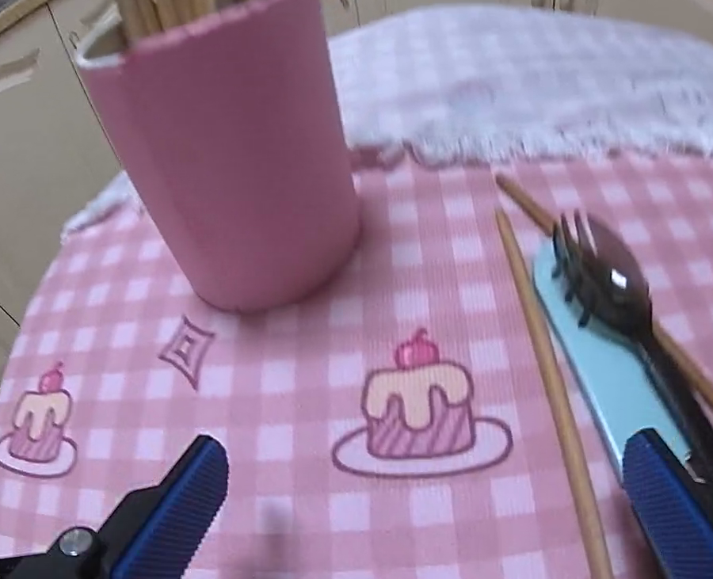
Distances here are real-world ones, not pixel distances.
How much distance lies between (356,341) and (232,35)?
0.107 m

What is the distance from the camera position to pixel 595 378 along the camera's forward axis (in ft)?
0.458

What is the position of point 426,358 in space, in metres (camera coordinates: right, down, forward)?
(0.023, 0.023, 0.162)

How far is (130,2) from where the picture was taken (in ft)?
0.460

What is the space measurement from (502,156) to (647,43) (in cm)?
19.7

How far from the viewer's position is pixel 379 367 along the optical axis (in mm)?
162

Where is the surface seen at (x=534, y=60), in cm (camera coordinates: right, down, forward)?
(10.9, -14.7, 27.1)

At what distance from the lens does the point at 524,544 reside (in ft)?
0.387

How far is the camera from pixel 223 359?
0.175 m

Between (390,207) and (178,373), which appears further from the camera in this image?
(390,207)

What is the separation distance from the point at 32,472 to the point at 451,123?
0.828 feet

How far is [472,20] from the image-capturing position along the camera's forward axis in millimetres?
319

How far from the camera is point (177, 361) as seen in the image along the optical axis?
0.178m

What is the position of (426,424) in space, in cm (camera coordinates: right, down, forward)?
(2.1, 4.2, 14.7)

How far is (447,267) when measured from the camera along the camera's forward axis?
0.602 ft

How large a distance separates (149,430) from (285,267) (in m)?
0.078

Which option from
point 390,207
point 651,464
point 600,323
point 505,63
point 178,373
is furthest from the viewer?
point 505,63

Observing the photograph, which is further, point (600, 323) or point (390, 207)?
point (390, 207)

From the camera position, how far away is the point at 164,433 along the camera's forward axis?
160mm

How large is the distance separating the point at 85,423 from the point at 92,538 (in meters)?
0.113

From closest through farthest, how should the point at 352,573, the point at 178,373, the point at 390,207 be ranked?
1. the point at 352,573
2. the point at 178,373
3. the point at 390,207

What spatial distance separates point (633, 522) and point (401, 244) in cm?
13.4

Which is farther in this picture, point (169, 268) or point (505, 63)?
point (505, 63)
